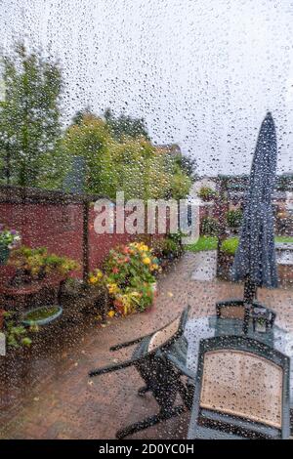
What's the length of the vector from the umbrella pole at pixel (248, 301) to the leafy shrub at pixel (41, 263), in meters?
1.999 meters

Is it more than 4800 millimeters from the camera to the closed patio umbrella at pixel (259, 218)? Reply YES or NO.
NO

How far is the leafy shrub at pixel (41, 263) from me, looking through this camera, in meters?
3.504 meters

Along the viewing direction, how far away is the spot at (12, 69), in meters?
3.566 meters

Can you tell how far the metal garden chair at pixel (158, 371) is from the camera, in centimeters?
227.0 centimeters

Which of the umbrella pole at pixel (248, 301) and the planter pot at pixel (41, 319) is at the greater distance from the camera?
the planter pot

